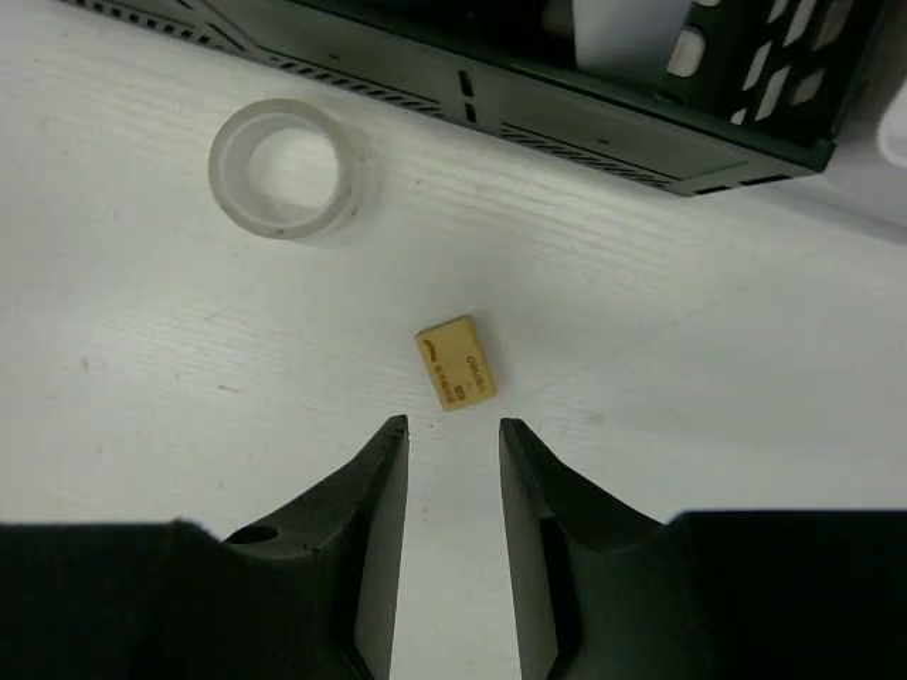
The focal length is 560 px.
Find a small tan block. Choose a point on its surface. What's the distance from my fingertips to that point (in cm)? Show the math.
Where the fingertips would meet: at (452, 431), depth ≈ 14.9 cm
Small tan block: at (451, 353), depth ≈ 21.0 cm
Ahead = object depth − fingertip depth = 21.0 − 14.9 = 6.1 cm
Right of the fingertips ≈ -0.1 cm
Down from the fingertips ≈ -2.0 cm
Straight-line distance = √(ahead² + right² + down²) = √(6.1² + (-0.1)² + (-2.0)²) = 6.4 cm
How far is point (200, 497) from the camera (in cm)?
23.9
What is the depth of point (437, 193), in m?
0.21
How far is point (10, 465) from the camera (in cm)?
24.0
